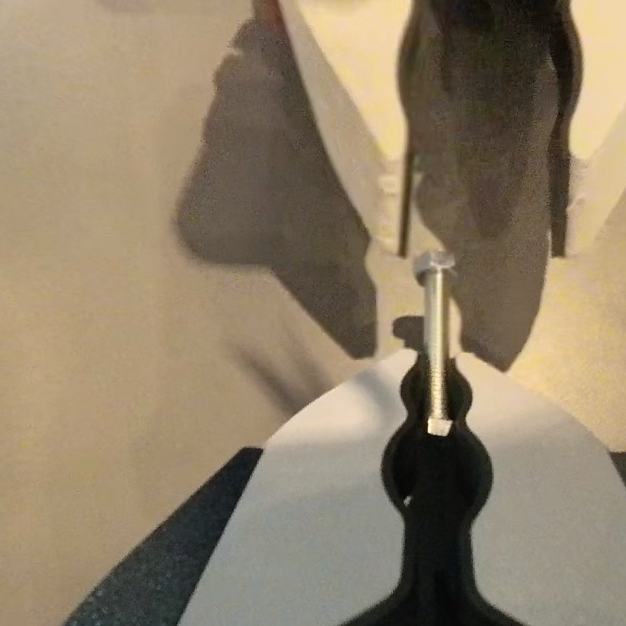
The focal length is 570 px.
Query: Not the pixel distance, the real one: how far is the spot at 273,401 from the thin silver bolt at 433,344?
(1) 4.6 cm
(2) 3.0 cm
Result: 1
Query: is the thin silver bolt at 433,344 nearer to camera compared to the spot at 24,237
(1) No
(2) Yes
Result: 2
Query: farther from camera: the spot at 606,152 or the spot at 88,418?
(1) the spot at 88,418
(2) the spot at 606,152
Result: 1
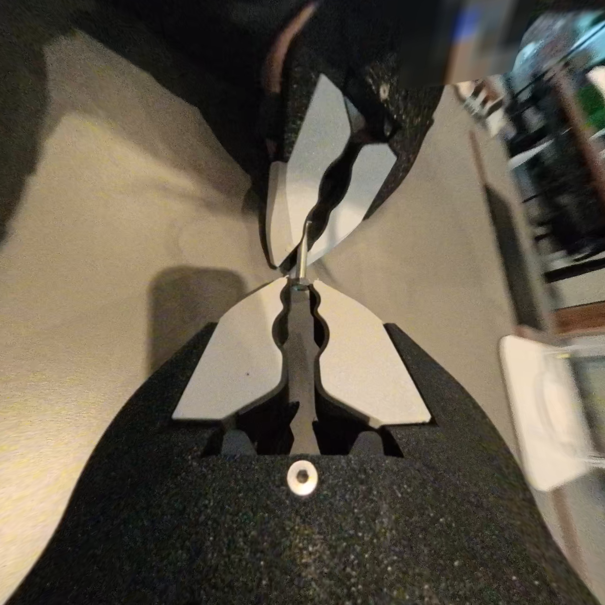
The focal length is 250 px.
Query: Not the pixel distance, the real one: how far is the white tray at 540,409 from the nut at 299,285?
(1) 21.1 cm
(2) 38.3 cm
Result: 2
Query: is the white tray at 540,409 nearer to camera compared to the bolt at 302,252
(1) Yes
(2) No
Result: 2
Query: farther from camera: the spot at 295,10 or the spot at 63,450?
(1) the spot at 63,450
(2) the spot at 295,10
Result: 2
